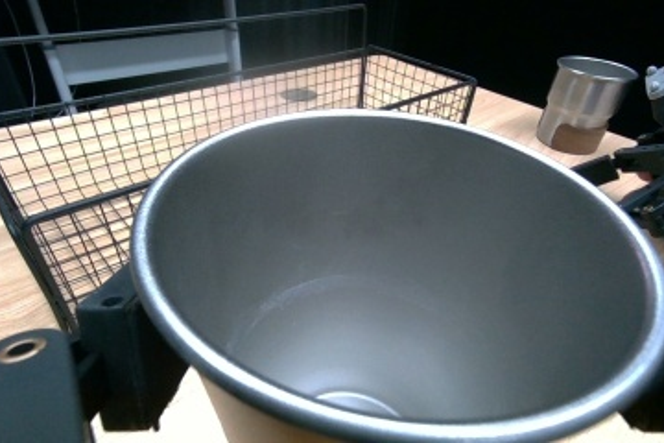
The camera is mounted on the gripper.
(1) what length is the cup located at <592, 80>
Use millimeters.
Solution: 110
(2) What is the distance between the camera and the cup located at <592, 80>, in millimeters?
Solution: 397
